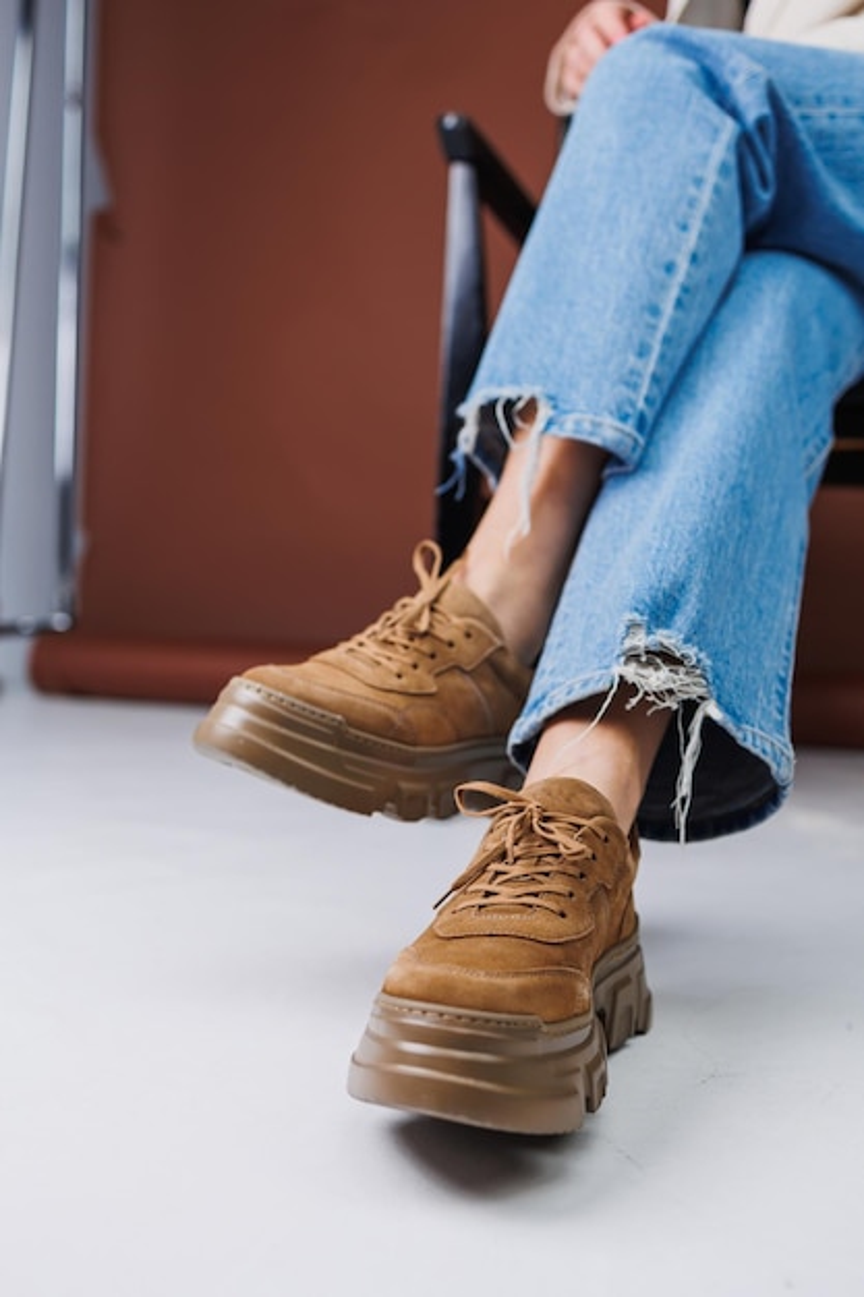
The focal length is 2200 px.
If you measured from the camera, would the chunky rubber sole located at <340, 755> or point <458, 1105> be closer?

Should be point <458, 1105>.

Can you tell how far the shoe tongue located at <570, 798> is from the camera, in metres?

Looks like 1.115 m.

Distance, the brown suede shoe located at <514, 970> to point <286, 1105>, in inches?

Roughly 5.2 in.

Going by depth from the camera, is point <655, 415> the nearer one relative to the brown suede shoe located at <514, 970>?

Nope.

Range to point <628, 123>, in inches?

About 51.9 in from the camera.

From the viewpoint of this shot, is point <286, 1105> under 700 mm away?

Nope.

